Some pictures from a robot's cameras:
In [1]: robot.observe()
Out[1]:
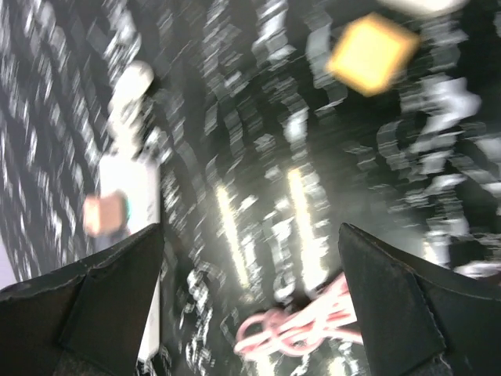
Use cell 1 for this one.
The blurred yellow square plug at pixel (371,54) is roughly 6 cm across.
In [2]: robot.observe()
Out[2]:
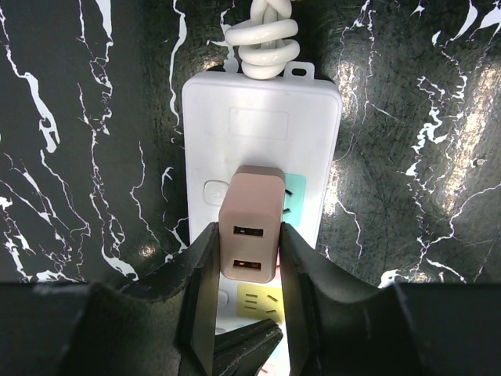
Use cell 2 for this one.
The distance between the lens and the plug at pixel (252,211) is 13 cm.
